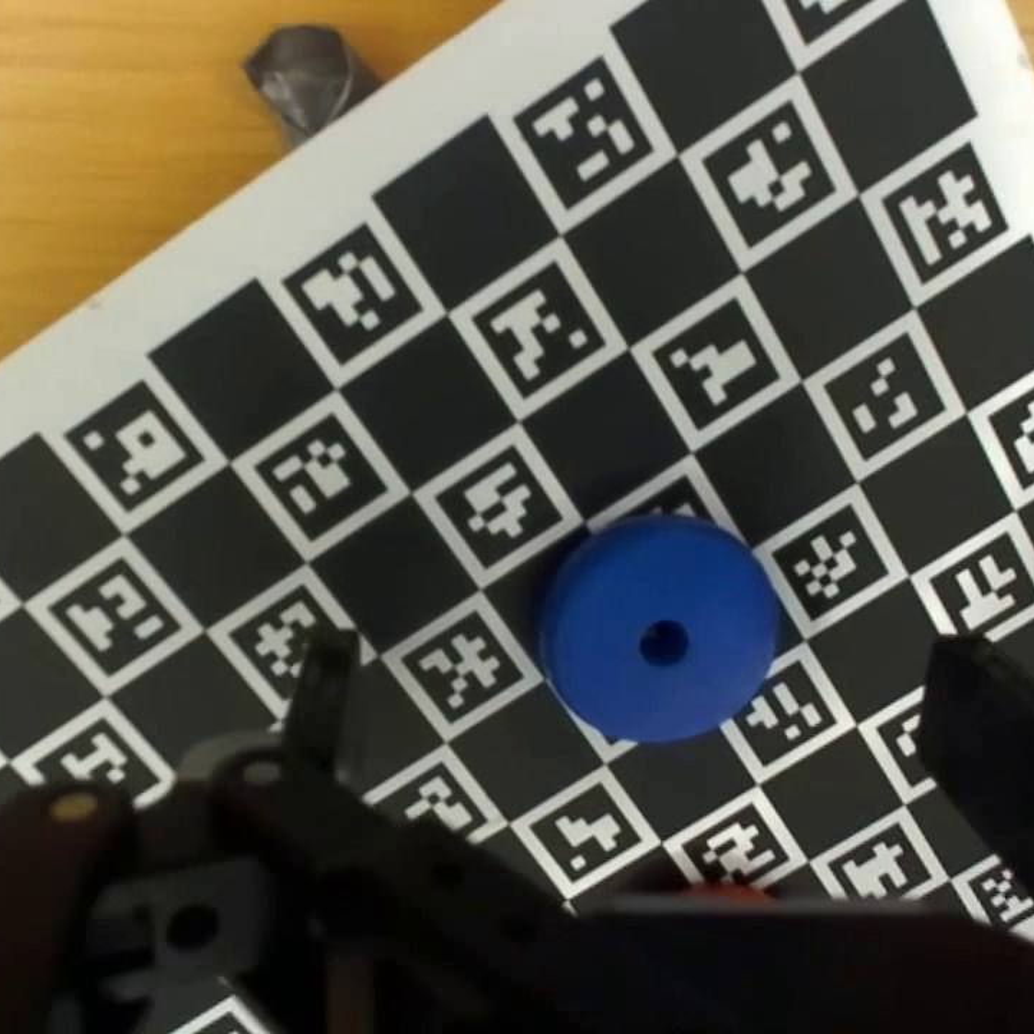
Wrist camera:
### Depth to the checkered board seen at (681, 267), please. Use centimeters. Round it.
Its depth is about 16 cm.

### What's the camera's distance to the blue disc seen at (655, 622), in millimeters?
164 mm from the camera.

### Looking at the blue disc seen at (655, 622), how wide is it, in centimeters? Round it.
About 4 cm.

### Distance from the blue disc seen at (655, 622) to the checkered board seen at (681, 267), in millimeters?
That's roughly 54 mm.

